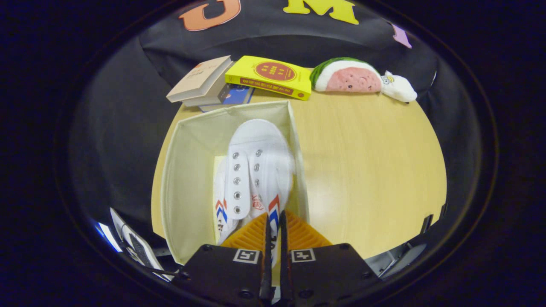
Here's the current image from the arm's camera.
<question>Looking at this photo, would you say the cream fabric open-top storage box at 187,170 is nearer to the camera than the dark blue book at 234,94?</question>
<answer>yes</answer>
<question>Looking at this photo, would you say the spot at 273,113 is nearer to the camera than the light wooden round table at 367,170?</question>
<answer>yes</answer>
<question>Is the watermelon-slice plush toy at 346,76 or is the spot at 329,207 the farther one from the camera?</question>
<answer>the watermelon-slice plush toy at 346,76</answer>
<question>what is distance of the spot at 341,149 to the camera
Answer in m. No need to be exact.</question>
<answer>0.32 m</answer>
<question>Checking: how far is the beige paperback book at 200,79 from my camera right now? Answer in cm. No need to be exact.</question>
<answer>31 cm</answer>
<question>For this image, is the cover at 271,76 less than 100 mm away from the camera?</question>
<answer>no</answer>
